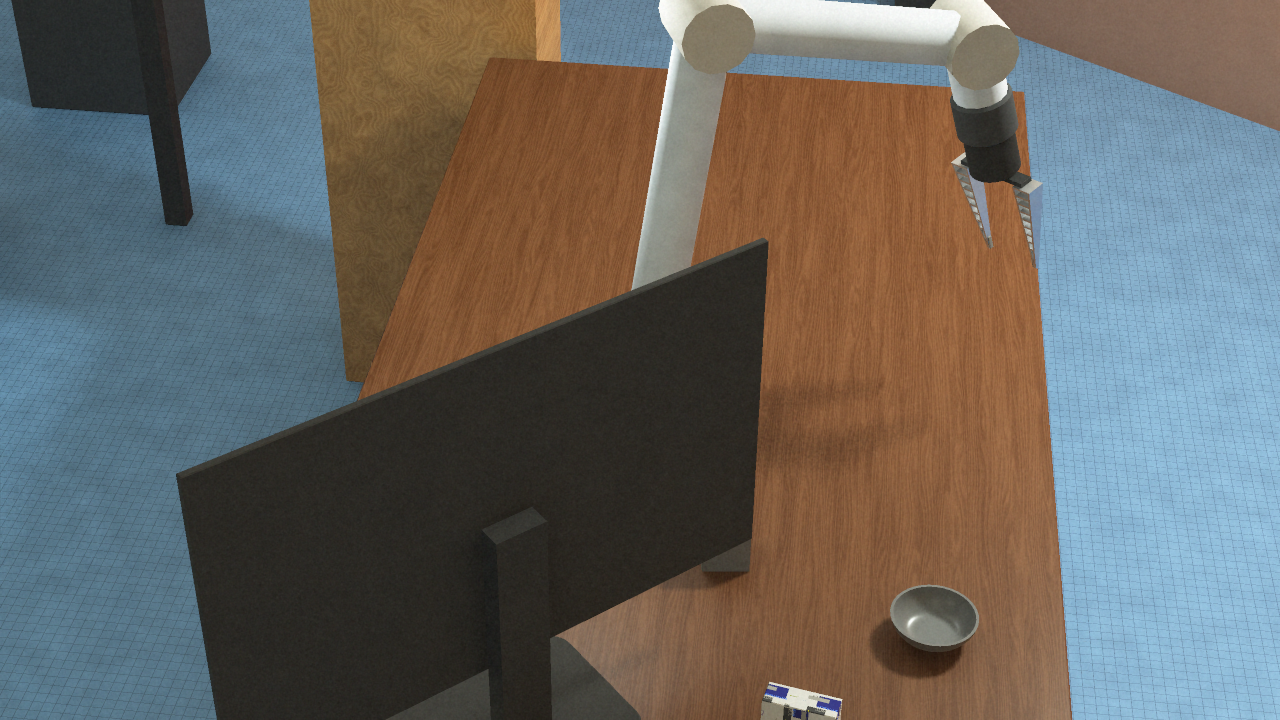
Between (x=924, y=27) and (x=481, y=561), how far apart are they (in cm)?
75.9

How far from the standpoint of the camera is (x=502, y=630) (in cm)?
183.9

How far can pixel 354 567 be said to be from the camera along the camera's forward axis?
1717 millimetres

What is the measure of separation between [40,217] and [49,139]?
1.052 ft

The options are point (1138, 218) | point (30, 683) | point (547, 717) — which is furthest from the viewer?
point (1138, 218)

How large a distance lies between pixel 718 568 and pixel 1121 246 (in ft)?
6.81

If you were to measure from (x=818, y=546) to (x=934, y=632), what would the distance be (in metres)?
0.18

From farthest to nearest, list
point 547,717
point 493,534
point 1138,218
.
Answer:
point 1138,218 → point 547,717 → point 493,534

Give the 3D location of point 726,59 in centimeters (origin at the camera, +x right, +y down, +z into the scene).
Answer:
(8.9, -30.8, 202.9)

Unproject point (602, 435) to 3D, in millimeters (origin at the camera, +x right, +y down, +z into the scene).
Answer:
(-35, 70, 1829)

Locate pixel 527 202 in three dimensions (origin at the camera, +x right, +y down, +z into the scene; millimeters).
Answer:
(-158, -221, 2773)

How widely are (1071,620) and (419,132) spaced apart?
1.31 metres

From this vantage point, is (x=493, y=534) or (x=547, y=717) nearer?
(x=493, y=534)

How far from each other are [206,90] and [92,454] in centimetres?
130.4

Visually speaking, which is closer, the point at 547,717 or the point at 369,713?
the point at 369,713

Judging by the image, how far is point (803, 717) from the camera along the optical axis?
74.53 inches

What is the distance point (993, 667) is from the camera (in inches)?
80.59

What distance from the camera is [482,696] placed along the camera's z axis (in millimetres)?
1993

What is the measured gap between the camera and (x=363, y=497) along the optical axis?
5.518 feet

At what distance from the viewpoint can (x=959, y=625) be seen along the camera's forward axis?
82.16 inches

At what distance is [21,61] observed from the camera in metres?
4.57

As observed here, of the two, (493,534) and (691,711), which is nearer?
(493,534)

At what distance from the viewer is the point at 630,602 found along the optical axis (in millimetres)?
2121
